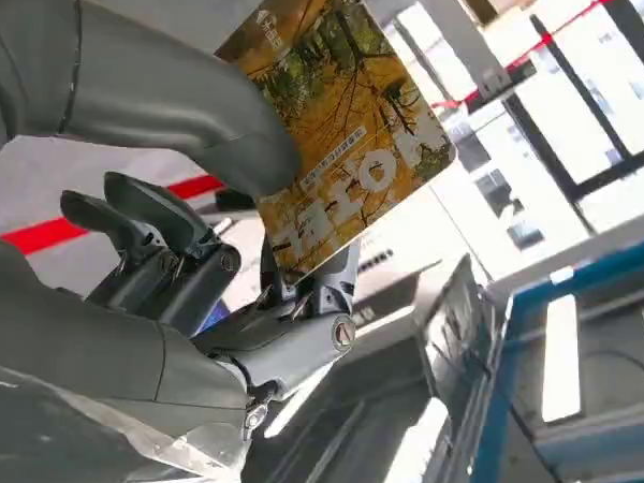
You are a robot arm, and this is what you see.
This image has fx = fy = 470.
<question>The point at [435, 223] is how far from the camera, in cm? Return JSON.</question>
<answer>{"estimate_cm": 529.2}</answer>
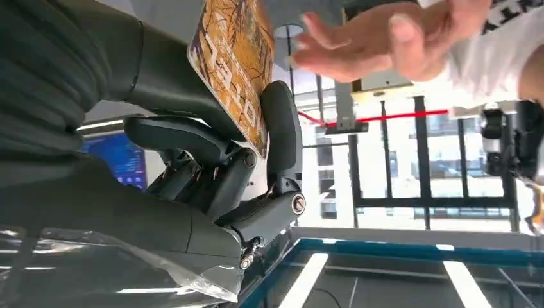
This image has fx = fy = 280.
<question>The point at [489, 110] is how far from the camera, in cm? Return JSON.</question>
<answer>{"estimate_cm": 148.6}</answer>
